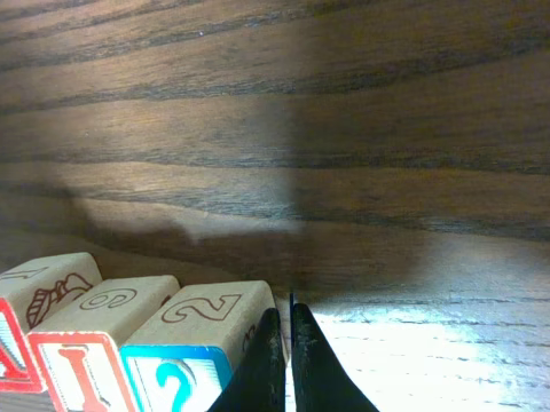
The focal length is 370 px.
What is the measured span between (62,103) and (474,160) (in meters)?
0.11

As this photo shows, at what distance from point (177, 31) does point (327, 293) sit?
3.07 inches

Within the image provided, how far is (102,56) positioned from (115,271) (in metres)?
0.07

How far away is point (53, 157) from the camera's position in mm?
116

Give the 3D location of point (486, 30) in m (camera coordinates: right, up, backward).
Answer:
(0.042, 0.035, -0.073)

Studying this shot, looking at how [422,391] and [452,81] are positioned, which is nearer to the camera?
[452,81]

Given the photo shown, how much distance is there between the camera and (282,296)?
0.10m

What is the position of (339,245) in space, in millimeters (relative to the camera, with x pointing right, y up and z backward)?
(17, -10, -96)

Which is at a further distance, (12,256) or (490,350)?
(12,256)

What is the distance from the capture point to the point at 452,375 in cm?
9.6

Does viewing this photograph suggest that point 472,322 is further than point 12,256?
No

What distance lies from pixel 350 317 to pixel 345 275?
13 millimetres

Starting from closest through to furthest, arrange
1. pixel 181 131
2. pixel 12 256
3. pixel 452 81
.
pixel 452 81 → pixel 181 131 → pixel 12 256

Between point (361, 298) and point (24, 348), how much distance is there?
0.299 ft

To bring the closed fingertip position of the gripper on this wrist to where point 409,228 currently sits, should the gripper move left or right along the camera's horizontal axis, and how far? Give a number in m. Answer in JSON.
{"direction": "right", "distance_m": 0.033}

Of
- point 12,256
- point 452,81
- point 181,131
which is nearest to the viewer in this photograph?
point 452,81

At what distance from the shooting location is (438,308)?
92 mm

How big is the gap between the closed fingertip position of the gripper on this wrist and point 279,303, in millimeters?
13

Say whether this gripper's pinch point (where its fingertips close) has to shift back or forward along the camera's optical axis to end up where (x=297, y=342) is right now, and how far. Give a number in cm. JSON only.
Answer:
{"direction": "back", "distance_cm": 1.9}

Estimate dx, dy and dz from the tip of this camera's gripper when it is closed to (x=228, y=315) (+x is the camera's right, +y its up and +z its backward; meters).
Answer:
(-0.011, 0.008, 0.006)

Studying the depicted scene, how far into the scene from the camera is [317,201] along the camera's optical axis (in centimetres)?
9.4

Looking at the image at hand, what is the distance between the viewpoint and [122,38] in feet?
0.32

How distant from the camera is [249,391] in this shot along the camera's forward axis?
2.31 inches

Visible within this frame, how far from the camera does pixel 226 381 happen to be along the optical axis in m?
0.08

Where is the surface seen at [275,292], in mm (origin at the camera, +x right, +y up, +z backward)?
(0, -24, -105)

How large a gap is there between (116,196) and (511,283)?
0.356 ft

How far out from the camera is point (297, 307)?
9.1 cm
